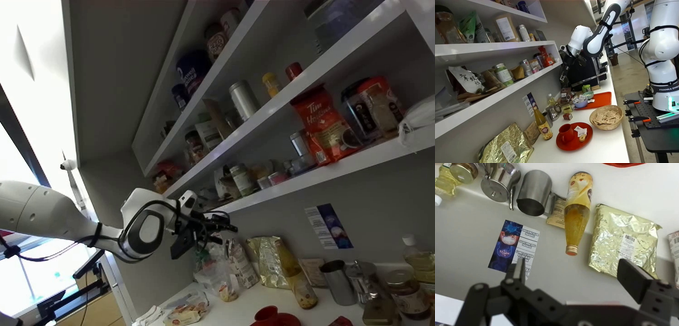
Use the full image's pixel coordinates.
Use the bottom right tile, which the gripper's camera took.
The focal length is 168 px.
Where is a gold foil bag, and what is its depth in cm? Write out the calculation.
Location: (609, 236)
Opposite edges: (592, 238), (656, 247)
Apparent size = sqrt((656 - 592)^2 + (247 - 238)^2) = 65 px
True size: about 24.9 cm
Depth = focal length * true size / apparent size = 168 * 24.9 / 65 = 64.4 cm
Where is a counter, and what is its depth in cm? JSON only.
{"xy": [621, 193], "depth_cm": 56.6}
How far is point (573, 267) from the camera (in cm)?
60.2
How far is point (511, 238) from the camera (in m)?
0.559
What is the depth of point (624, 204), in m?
0.605
